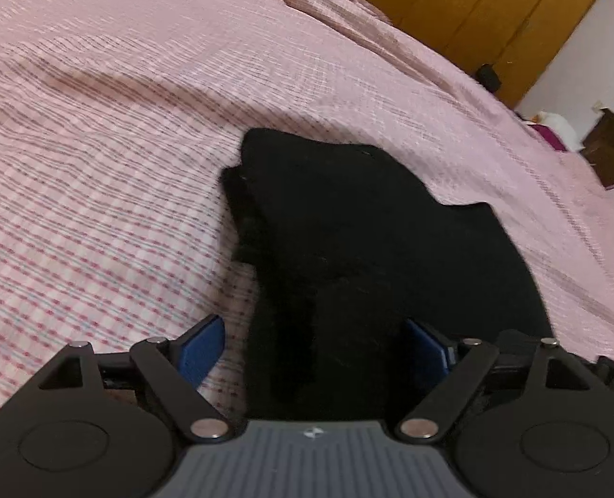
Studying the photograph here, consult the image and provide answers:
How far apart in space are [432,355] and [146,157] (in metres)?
0.179

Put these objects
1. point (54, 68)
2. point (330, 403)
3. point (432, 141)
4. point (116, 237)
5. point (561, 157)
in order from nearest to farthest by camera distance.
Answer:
1. point (330, 403)
2. point (116, 237)
3. point (54, 68)
4. point (432, 141)
5. point (561, 157)

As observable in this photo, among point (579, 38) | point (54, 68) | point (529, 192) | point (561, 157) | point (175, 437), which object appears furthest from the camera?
point (579, 38)

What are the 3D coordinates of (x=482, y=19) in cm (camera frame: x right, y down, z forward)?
(133.8, -174.6, 203.5)

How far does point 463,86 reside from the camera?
0.815 m

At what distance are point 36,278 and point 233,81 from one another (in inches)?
8.69

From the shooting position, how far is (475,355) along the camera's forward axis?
0.088 meters

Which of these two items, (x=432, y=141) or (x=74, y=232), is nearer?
(x=74, y=232)

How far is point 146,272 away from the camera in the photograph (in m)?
0.141

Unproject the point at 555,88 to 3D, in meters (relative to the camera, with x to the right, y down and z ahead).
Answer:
(1.975, -1.264, 2.084)

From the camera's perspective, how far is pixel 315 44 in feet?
1.585

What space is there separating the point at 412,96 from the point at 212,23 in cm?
35.4

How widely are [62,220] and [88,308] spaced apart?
4.8cm

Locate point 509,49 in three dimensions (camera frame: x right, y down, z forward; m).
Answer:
(1.624, -1.599, 2.166)

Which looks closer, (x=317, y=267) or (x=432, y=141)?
(x=317, y=267)

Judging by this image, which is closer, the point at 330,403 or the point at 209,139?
the point at 330,403

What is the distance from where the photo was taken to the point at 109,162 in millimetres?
169

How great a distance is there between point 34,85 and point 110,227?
0.454 feet

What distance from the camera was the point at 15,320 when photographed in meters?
0.097

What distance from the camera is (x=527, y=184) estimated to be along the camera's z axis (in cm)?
59.5

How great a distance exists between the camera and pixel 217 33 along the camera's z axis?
13.32 inches

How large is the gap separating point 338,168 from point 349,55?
1.417 feet

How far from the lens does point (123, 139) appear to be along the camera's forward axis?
18.4 cm
